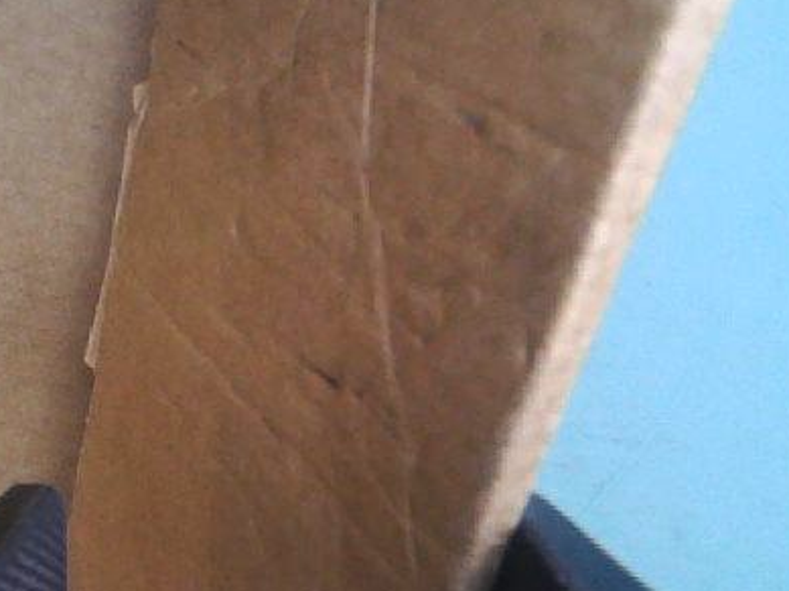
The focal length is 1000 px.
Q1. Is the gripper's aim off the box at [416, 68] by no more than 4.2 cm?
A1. no

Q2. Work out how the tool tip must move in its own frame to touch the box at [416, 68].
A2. 1.7 cm to the right, 5.7 cm up and 1.8 cm forward

